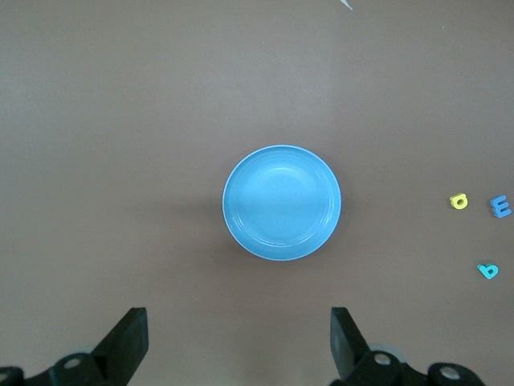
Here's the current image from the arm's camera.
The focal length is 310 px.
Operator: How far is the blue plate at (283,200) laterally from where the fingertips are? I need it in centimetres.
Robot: Right: 5.0 cm.
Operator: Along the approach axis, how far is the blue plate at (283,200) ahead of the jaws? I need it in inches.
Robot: ~14.7 in.
